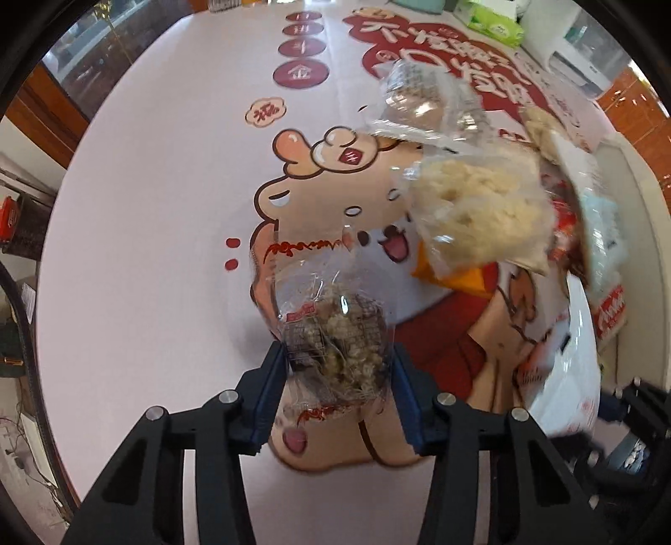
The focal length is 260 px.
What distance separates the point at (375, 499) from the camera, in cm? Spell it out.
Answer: Twelve centimetres
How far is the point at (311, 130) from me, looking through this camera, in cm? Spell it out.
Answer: Seventeen centimetres
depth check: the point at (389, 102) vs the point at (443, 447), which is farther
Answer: The point at (389, 102)
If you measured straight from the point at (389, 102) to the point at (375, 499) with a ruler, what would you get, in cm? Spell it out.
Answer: Twenty-five centimetres
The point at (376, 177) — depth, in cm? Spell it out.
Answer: Sixteen centimetres
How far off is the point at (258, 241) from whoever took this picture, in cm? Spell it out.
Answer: Fifteen centimetres
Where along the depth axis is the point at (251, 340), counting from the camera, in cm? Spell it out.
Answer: Fourteen centimetres
